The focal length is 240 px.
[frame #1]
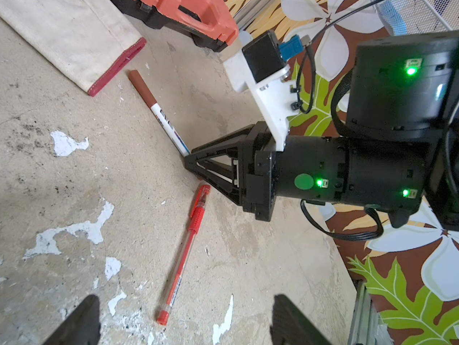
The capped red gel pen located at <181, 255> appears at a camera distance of 22.5cm.
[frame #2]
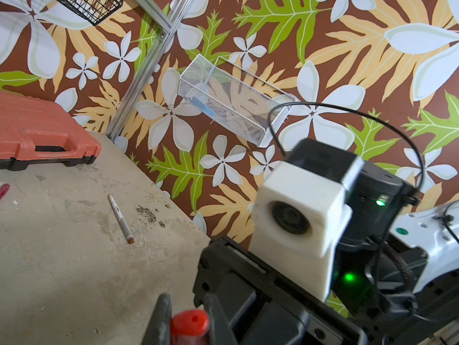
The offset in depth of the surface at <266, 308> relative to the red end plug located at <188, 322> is 6.2cm.
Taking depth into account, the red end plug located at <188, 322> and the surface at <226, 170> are 66.9cm apart.
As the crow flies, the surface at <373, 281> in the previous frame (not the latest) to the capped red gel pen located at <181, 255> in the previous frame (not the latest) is 60.1cm.
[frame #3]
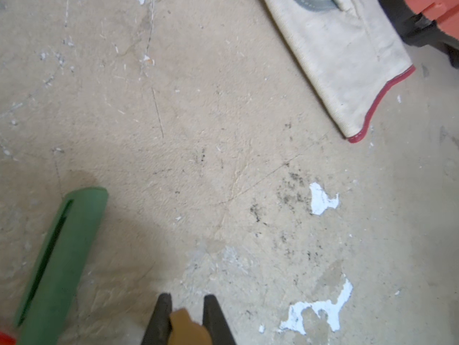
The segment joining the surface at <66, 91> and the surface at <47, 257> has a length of 6.7cm.
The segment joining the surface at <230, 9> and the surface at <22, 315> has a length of 19.1cm.
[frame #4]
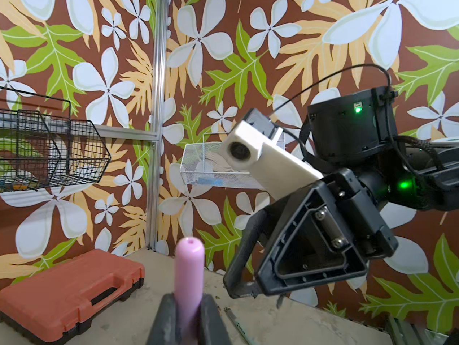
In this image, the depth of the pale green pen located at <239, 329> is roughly 52.3cm.
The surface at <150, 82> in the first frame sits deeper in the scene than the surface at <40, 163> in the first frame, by 13.6cm.
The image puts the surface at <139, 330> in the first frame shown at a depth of 17.0cm.
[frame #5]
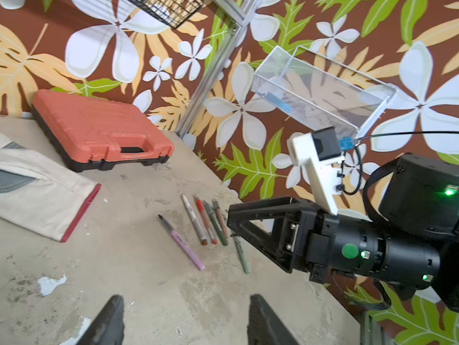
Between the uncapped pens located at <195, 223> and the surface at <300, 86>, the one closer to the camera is the uncapped pens located at <195, 223>.
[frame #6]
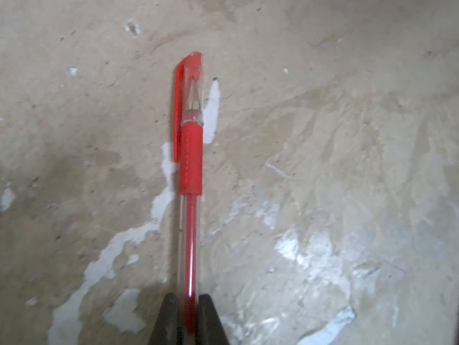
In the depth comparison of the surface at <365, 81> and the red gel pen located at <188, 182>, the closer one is the red gel pen located at <188, 182>.
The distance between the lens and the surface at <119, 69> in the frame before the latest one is 54.8cm.
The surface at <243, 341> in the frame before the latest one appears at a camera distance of 36.7cm.
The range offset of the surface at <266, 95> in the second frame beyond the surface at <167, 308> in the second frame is 62.3cm.
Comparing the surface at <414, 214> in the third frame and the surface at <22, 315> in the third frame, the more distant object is the surface at <414, 214> in the third frame.
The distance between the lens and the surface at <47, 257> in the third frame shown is 8.2cm.
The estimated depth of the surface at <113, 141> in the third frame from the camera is 10.8cm.
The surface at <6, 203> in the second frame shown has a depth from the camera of 31.0cm.
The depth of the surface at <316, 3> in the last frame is 14.9cm.
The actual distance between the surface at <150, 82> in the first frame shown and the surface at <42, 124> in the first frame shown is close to 15.1cm.
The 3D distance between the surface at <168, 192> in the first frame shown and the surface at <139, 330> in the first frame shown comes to 11.7cm.
